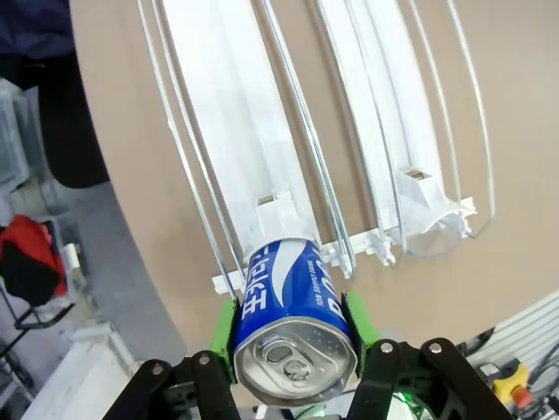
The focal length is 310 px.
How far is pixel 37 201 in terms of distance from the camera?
1.111 meters

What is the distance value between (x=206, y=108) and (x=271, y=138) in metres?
0.055

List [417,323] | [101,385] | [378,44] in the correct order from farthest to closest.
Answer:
1. [101,385]
2. [417,323]
3. [378,44]

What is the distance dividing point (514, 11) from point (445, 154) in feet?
0.604

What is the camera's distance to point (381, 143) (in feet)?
0.776

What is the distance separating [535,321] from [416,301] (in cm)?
46.2

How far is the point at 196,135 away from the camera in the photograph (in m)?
0.231

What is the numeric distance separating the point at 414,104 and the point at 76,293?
4.610ft

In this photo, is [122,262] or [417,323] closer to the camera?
[417,323]

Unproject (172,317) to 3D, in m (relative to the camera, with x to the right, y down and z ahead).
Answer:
(-0.109, 0.087, 0.281)

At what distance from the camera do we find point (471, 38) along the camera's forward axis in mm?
214

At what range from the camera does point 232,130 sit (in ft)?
0.750

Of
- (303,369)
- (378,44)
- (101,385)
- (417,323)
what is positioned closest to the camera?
(303,369)

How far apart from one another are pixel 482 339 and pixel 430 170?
42.2cm

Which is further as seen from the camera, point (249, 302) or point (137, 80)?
point (137, 80)

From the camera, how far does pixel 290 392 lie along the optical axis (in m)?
0.120

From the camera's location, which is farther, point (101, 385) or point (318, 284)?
point (101, 385)

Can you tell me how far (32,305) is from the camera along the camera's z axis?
100.6cm

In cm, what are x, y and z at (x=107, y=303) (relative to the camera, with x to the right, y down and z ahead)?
(-82.3, 35.4, 127.3)

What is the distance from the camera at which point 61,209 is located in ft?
3.740

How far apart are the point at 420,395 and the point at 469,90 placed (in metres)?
0.252

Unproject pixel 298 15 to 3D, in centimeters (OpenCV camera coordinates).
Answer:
(0.9, -16.1, 20.5)

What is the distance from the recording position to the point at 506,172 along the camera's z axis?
0.837ft
